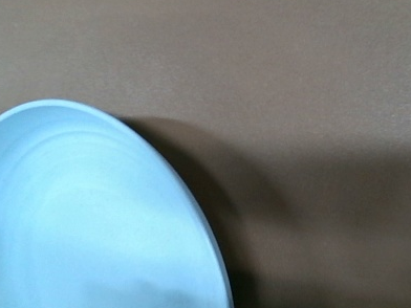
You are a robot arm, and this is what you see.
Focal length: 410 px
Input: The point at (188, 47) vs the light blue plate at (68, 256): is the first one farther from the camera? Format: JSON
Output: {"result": false}
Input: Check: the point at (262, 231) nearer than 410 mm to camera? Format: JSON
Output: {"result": true}
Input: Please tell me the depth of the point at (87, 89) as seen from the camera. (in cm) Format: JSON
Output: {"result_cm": 23.1}
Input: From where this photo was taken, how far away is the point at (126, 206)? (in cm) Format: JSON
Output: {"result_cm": 21.5}
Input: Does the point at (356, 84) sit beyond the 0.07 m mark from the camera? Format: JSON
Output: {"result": true}
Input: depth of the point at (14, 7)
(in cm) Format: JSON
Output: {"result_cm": 25.9}
